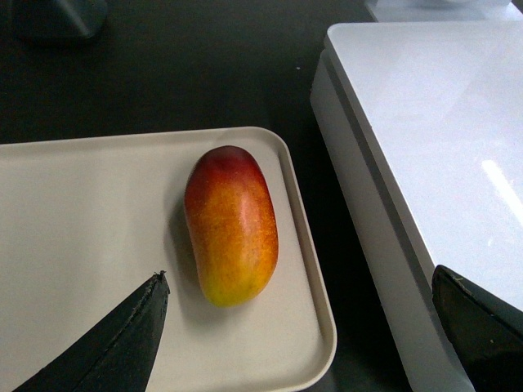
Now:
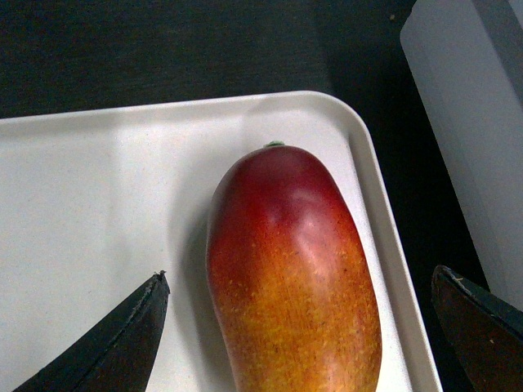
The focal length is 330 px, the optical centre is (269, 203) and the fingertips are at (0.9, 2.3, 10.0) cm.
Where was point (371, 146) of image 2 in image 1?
[289, 157]
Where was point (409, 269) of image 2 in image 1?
[309, 222]
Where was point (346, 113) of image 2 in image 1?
[276, 139]
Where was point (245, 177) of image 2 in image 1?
[206, 157]
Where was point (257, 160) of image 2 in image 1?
[214, 150]
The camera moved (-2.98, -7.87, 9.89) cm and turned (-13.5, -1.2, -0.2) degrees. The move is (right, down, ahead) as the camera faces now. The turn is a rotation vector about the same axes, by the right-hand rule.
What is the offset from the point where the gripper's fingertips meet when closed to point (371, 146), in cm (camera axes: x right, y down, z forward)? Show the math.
Same point in image 1: (289, 157)
Lens distortion: small
With the camera's turn undone = (289, 157) rotated by (13.5, 1.2, 0.2) degrees = (298, 73)
Shift in x = 298 − 371 = -73 px
Pixels from centre = 298 − 269 = 29 px
Depth = (focal length × move right − pixels from centre × move ahead) ÷ shift = (330 × (-2.98) − 29 × 9.89) ÷ (-73) = (-983.4 − 286.81) ÷ (-73) = -1270.21 ÷ (-73) = 17.4 cm
Right of the camera = (x − centre x) × depth ÷ focal length = (371 − 269) × 17.4 ÷ 330 = 5.4 cm
Down from the camera = (y − centre y) × depth ÷ focal length = (146 − 203) × 17.4 ÷ 330 = -3.0 cm
Offset = (right, down, depth) − fingertips = (5.4, -3.0, 17.4) − (0.9, 2.3, 10.0) = (4.5, -5.3, 7.4) cm
Is that point where the fingertips would close? no
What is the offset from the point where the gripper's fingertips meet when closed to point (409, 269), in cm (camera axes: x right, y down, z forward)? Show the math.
Same point in image 1: (309, 222)
Lens distortion: small
With the camera's turn undone = (309, 222) rotated by (13.5, 1.2, 0.2) degrees = (317, 144)
Shift in y = 144 − 269 = -125 px
Pixels from centre = 144 − 203 = -59 px
Depth = (focal length × move down − pixels from centre × move ahead) ÷ shift = (330 × (-7.87) − (-59) × 9.89) ÷ (-125) = (-2597.1 − (-583.51)) ÷ (-125) = -2013.59 ÷ (-125) = 16.1 cm
Right of the camera = (x − centre x) × depth ÷ focal length = (409 − 269) × 16.1 ÷ 330 = 6.8 cm
Down from the camera = (y − centre y) × depth ÷ focal length = (269 − 203) × 16.1 ÷ 330 = 3.2 cm
Offset = (right, down, depth) − fingertips = (6.8, 3.2, 16.1) − (0.9, 2.3, 10.0) = (5.9, 0.9, 6.1) cm
Is that point where the fingertips would close? no
